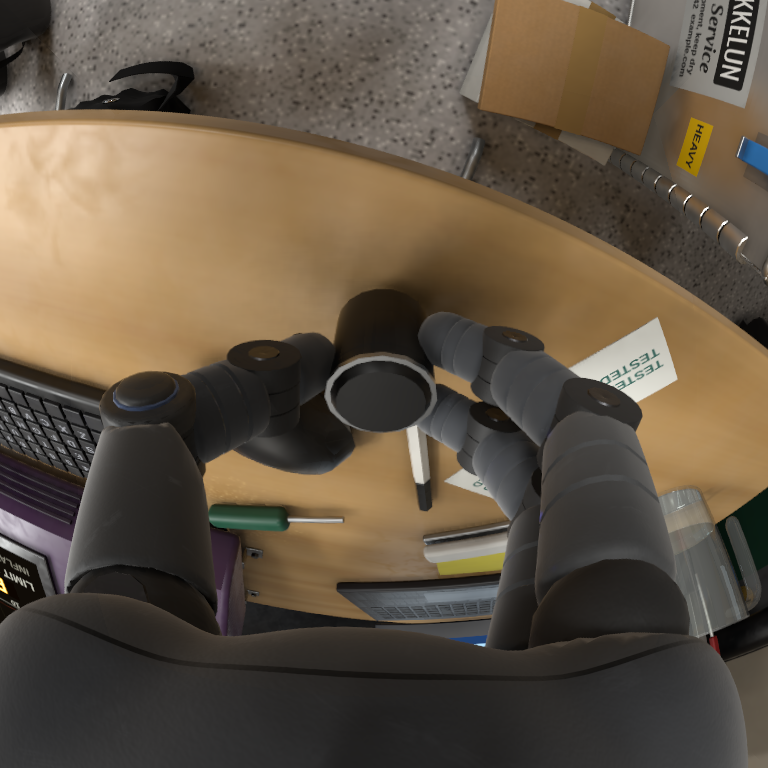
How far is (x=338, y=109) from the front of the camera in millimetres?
685

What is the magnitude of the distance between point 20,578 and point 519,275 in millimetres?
561

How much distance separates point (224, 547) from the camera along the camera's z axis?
1.112ft

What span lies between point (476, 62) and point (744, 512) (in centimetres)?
141.7

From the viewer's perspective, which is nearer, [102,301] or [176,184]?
[176,184]

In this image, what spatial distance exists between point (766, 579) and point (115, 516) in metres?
1.44

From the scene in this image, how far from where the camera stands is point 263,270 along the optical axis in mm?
167

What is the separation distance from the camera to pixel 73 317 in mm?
184

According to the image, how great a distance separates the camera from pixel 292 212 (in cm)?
14.7

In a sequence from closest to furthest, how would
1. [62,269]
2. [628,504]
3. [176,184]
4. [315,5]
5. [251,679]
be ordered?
[251,679] < [628,504] < [176,184] < [62,269] < [315,5]

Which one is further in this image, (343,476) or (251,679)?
(343,476)

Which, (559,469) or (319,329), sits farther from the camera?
(319,329)

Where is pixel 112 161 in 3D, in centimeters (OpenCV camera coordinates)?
(-11.6, -9.5, 12.4)

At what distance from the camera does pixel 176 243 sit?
155 mm

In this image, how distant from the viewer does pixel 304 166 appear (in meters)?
0.13

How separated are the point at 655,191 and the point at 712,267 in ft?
1.98

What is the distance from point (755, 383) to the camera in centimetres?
20.1

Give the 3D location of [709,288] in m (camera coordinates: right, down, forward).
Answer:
(0.998, -0.293, 0.911)

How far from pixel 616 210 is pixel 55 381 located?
3.536 ft

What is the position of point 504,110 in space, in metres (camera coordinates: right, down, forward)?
(0.186, -0.423, 0.496)

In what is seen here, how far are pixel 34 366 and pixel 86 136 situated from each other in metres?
0.19

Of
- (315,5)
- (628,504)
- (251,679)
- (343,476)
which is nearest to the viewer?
(251,679)

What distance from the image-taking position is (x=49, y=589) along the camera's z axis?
0.29m
